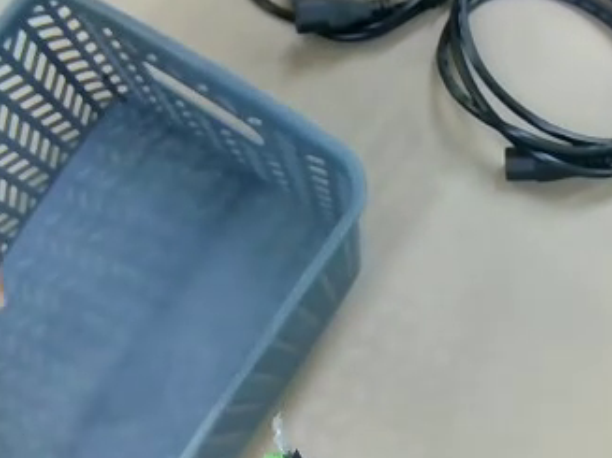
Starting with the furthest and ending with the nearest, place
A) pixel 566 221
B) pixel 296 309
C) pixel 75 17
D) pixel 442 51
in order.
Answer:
pixel 442 51
pixel 566 221
pixel 75 17
pixel 296 309

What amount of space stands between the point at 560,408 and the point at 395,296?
0.374 feet

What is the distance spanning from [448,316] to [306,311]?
11.8 cm

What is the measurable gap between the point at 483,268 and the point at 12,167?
0.290 metres

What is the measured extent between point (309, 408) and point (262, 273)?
8.2cm

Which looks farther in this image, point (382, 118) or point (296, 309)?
point (382, 118)

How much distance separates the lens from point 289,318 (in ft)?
0.873

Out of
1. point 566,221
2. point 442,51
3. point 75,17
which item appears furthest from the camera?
point 442,51

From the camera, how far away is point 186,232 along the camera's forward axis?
1.346 feet

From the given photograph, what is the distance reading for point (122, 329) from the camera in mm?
402

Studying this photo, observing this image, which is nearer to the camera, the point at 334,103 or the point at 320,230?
the point at 320,230

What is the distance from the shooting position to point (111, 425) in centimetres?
38.9

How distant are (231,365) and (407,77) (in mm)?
206

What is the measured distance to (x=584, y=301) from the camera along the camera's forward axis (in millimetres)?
364

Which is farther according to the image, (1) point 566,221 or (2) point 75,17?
(1) point 566,221

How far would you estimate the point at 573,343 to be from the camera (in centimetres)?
35.9

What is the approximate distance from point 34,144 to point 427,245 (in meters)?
0.249

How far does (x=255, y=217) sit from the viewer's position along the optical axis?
405 millimetres

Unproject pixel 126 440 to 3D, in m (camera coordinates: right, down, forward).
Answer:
(-0.110, 0.124, 0.385)

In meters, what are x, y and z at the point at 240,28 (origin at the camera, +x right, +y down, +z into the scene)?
(-0.046, -0.136, 0.448)

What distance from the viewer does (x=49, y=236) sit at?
0.426m

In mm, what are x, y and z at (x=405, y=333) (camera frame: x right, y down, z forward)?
(56, 59, 377)

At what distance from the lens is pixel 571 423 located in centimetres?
34.8
